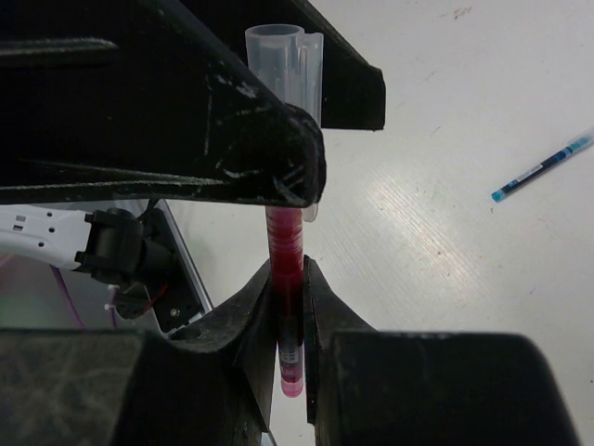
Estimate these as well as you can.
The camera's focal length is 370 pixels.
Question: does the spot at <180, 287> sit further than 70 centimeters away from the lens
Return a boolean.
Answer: false

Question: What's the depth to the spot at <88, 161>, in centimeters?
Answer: 7.0

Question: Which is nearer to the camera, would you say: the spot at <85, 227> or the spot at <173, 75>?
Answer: spot at <173, 75>

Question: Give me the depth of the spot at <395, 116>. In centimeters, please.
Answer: 49.4

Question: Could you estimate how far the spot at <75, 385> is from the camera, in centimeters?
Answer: 3.2

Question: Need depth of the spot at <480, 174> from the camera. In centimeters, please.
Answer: 42.6

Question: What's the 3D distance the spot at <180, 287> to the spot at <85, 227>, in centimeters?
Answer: 15.8

